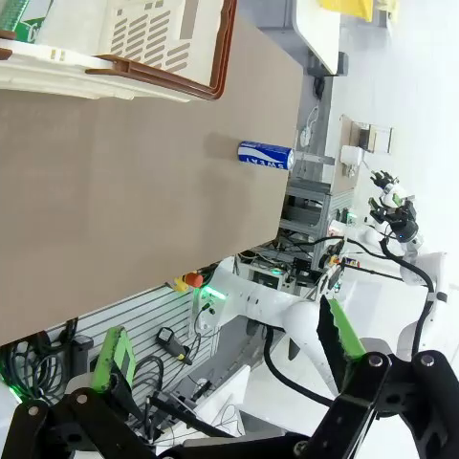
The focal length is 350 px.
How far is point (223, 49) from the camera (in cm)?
32.0
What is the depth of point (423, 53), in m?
3.343
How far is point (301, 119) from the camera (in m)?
3.705
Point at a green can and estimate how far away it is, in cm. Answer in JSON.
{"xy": [14, 14], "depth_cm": 26.8}
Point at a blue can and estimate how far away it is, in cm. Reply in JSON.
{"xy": [265, 156], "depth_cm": 78.3}
